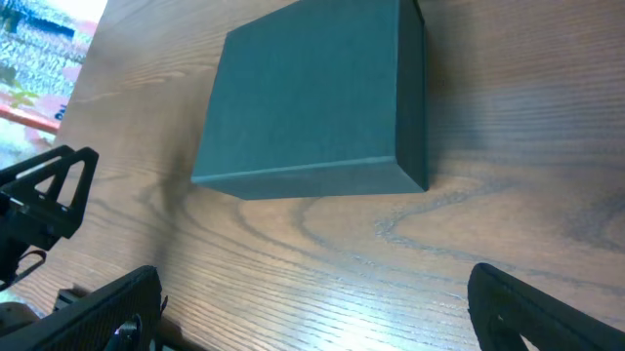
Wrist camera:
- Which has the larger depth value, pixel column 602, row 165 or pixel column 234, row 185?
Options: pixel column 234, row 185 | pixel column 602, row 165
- pixel column 234, row 185
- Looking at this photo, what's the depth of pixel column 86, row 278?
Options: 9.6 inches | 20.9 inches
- 20.9 inches
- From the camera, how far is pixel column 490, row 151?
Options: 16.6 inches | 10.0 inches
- 10.0 inches
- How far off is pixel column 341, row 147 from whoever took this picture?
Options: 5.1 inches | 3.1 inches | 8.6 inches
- 8.6 inches
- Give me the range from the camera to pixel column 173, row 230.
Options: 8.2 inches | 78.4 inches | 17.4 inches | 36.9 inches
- 17.4 inches
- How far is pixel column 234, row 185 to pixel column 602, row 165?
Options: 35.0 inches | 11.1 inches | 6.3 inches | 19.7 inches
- 11.1 inches
